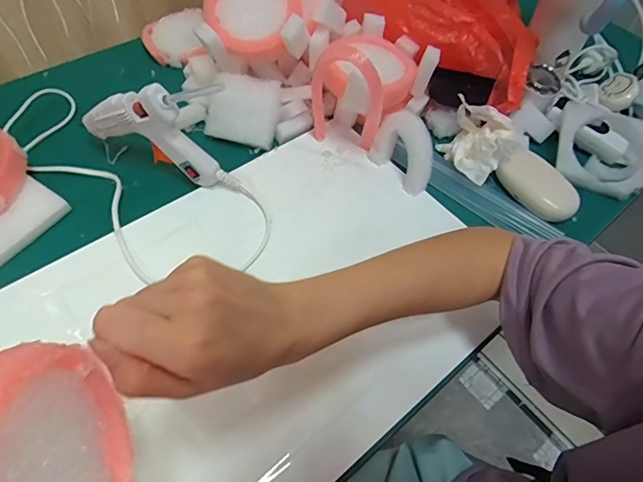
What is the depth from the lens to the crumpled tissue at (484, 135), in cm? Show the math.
Opposite edges: (459, 96), (517, 149)
Physical size across the view ≈ 8.7 cm
Size in the image = √((517 − 459)² + (149 − 96)²) = 79 px
Focal length ≈ 460 px
Distance from the camera = focal length × physical size / size in the image = 460 × 8.7 / 79 = 50.7 cm
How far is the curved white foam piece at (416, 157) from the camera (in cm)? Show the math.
Opposite edges: (380, 125), (431, 171)
Physical size across the view ≈ 7.4 cm
Size in the image = √((431 − 380)² + (171 − 125)²) = 69 px
Distance from the camera = focal length × physical size / size in the image = 460 × 7.4 / 69 = 49.3 cm
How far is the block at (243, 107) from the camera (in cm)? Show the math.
Opposite edges: (207, 102), (279, 117)
Physical size across the view ≈ 8.3 cm
Size in the image = √((279 − 207)² + (117 − 102)²) = 74 px
Distance from the camera = focal length × physical size / size in the image = 460 × 8.3 / 74 = 51.6 cm
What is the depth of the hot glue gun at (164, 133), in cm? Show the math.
Opposite edges: (87, 112), (220, 176)
Physical size across the view ≈ 14.4 cm
Size in the image = √((220 − 87)² + (176 − 112)²) = 148 px
Distance from the camera = focal length × physical size / size in the image = 460 × 14.4 / 148 = 44.8 cm
